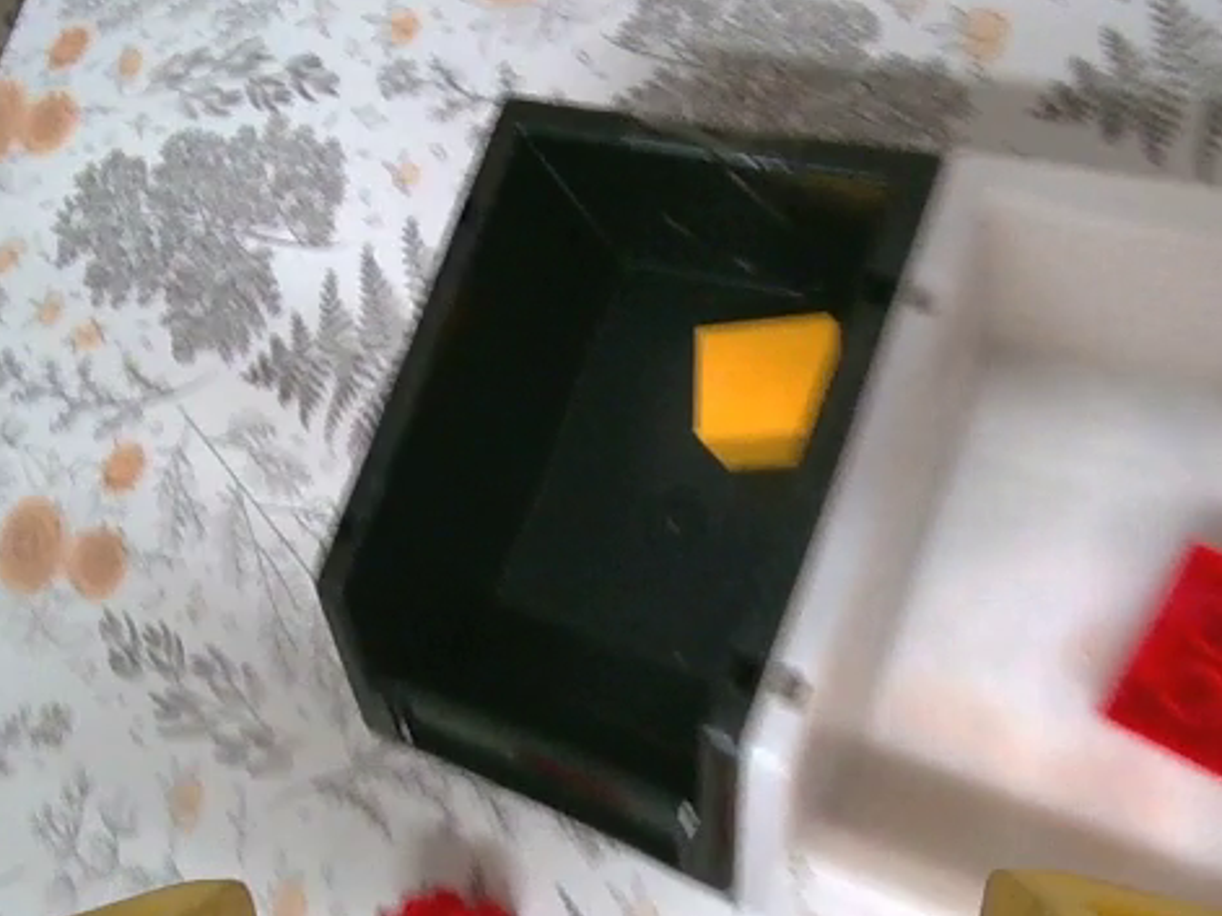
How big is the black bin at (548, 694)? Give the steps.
Real span ≈ 17.8 cm
Edge pixels: (509, 784), (699, 131)
Apparent span = √((699 - 509)² + (784 - 131)²) = 680 px
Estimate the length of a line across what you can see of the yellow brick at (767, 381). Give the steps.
Real span ≈ 4.3 cm
Edge pixels: (767, 320), (767, 468)
Apparent span = 468 - 320 = 148 px
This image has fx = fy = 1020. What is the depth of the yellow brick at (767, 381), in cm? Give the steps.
Depth = focal length · real span / apparent span = 1020 · 4.3 / 148 = 29.6 cm
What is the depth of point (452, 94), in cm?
38.1
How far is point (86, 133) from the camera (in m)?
0.455
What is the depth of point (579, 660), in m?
0.313
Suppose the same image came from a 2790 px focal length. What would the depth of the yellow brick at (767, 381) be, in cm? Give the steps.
Depth = focal length · real span / apparent span = 2790 · 4.3 / 148 = 81.1 cm
